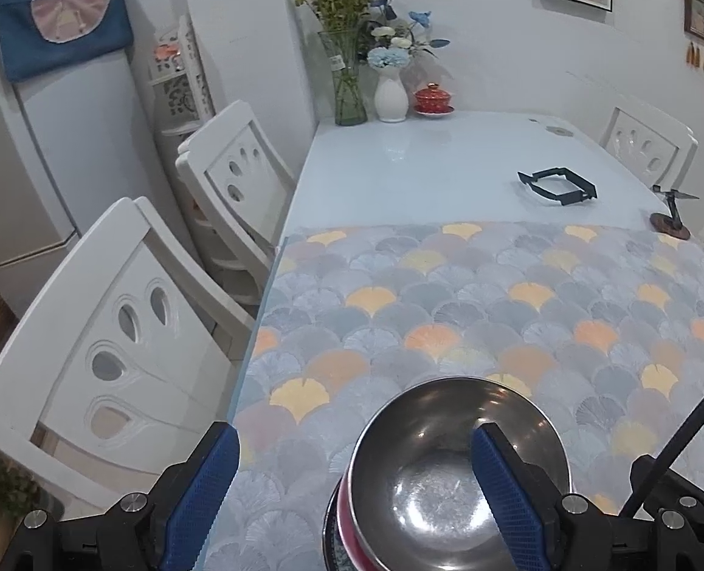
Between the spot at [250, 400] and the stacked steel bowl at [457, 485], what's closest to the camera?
the stacked steel bowl at [457, 485]
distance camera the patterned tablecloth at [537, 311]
~38.7 cm
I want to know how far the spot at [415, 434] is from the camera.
~19.2 cm
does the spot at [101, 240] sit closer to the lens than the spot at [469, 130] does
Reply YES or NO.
YES
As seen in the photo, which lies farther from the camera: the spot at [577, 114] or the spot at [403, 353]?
the spot at [577, 114]
